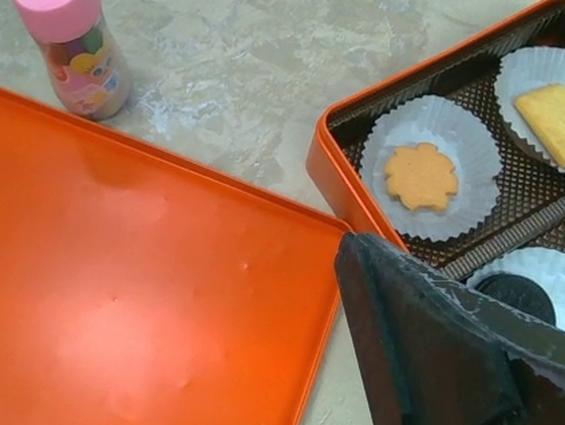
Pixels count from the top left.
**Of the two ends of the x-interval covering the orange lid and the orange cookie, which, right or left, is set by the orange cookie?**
Right.

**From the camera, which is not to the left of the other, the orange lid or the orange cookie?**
The orange cookie.

